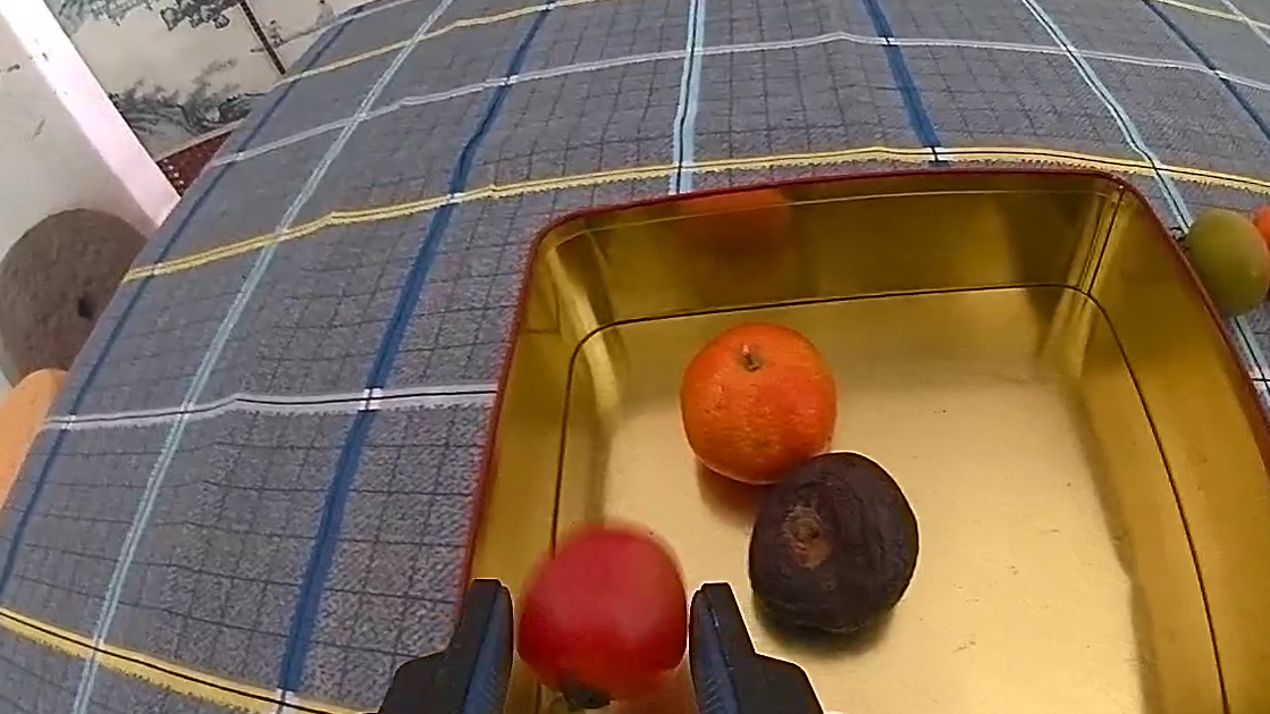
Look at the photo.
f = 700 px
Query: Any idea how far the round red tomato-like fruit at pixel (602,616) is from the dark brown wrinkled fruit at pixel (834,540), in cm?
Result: 6.1
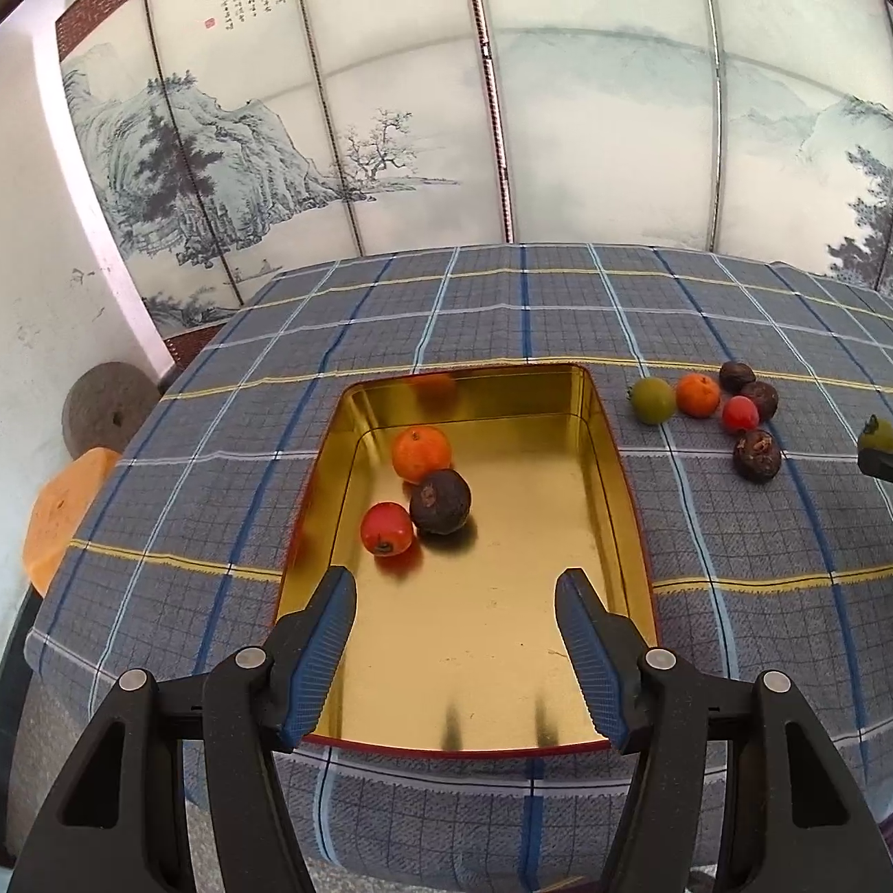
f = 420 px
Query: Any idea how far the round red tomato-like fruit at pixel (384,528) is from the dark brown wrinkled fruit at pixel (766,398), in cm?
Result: 30.4
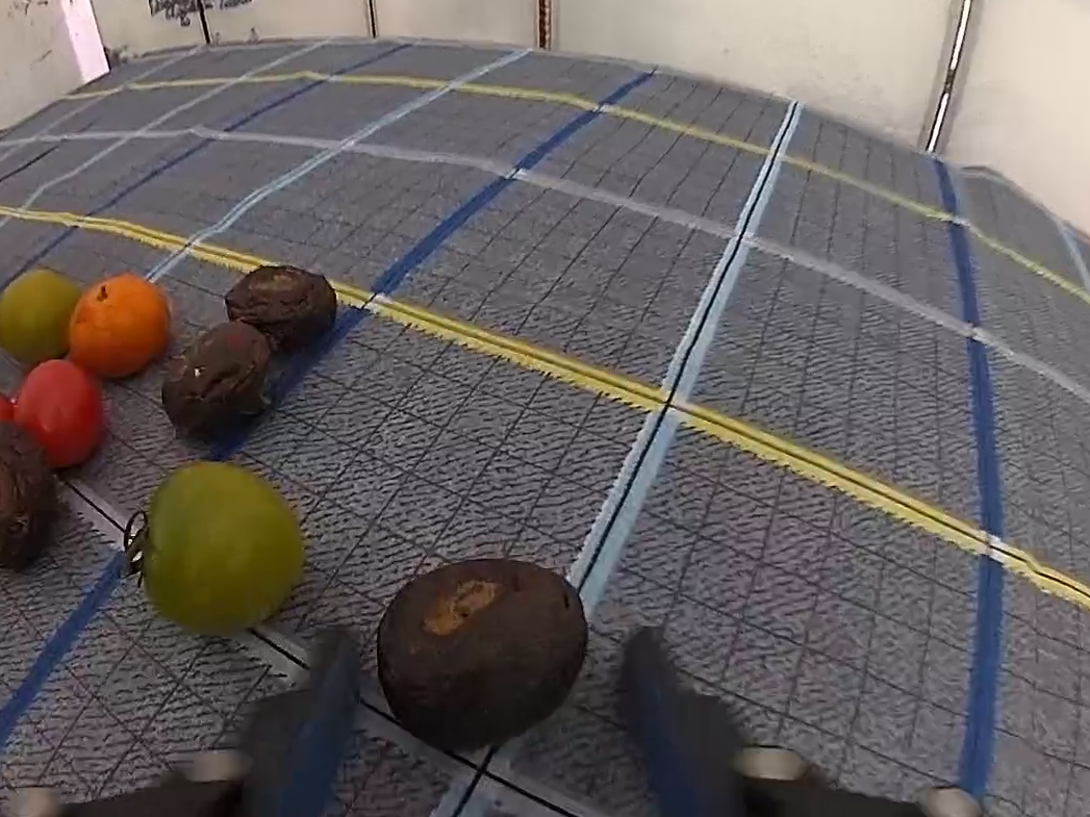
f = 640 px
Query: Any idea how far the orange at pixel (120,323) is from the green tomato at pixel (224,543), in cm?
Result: 10.8
